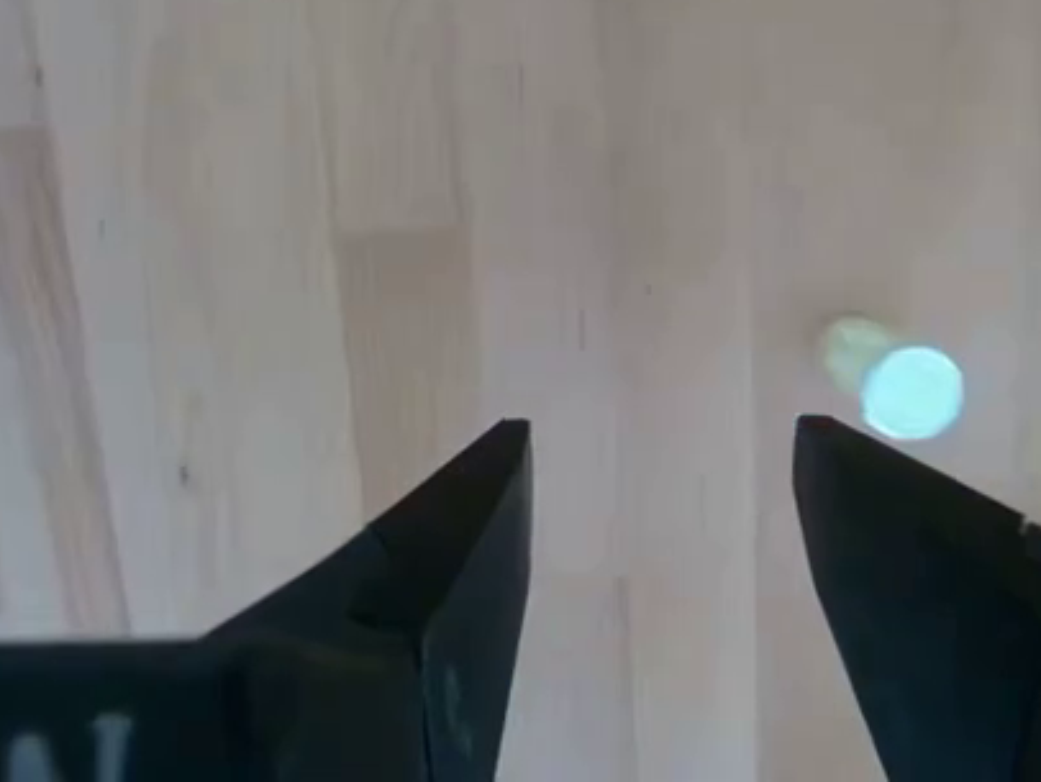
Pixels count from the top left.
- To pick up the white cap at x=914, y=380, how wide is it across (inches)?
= 1.0
